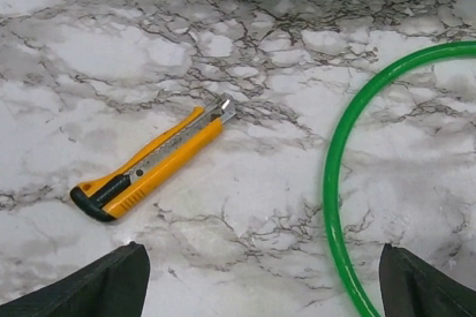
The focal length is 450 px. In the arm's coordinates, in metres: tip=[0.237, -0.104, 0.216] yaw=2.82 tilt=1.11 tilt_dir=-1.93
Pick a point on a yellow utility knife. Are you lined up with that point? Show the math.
Yellow utility knife: at (107, 197)
Going straight down, the gripper lands at: (256, 287)
Offset right in the image ≈ -0.112 m
Offset up in the image ≈ 0.064 m
Image right, in the arm's axes = (cos(yaw), sin(yaw)) = (cos(2.82), sin(2.82)) = (-0.949, 0.316)
Image up, in the arm's axes = (-sin(yaw), cos(yaw)) = (-0.316, -0.949)
Move = offset right × image right + offset up × image up = -0.112 × (-0.949, 0.316) + 0.064 × (-0.316, -0.949) = (0.086, -0.096) m
Target = tip + move = (0.237, -0.104) + (0.086, -0.096) = (0.323, -0.200) m
Distance to move = √(0.086² + (-0.096)²) = 0.129 m
Lined up (within 0.02 m)? 0.129 ≥ 0.02, so no
